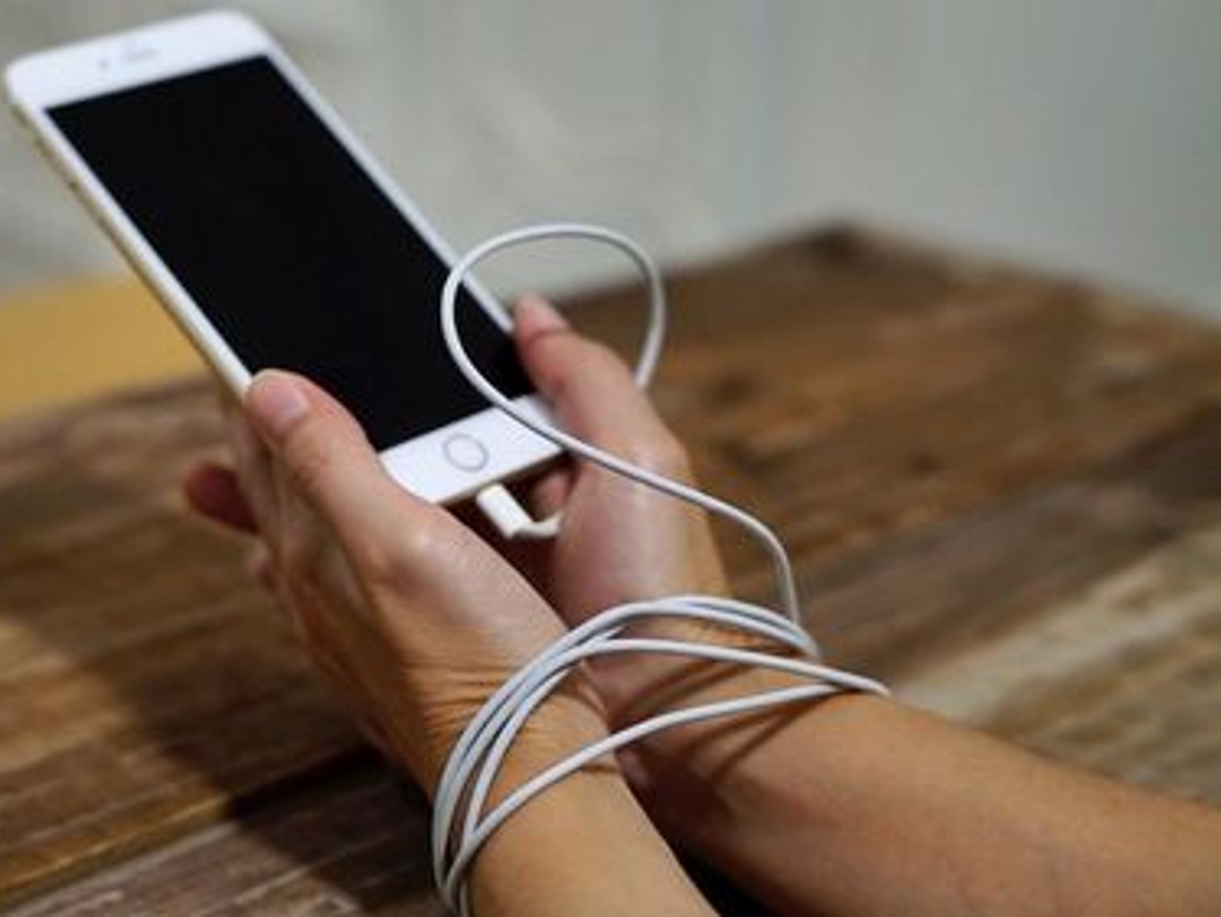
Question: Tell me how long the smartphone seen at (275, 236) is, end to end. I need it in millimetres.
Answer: 145 millimetres

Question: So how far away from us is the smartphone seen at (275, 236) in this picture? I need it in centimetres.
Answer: 62.9 centimetres

